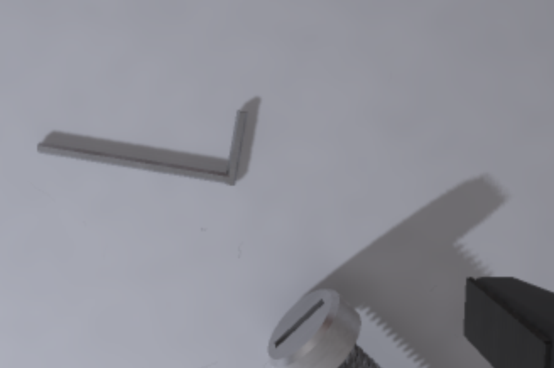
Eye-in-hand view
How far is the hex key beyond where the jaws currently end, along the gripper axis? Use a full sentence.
Counting only the direction the gripper points, the hex key is ahead of the jaw tips by 8 cm.

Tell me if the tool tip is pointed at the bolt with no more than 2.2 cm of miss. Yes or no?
no

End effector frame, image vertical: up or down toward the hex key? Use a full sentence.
To line up on the hex key, the camera view shows the gripper should go up.

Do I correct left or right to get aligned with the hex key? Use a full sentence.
Relative to my fingers, the hex key is on my left.

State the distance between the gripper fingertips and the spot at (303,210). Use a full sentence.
The gap between the jaw tips and the spot at (303,210) is about 9 cm.

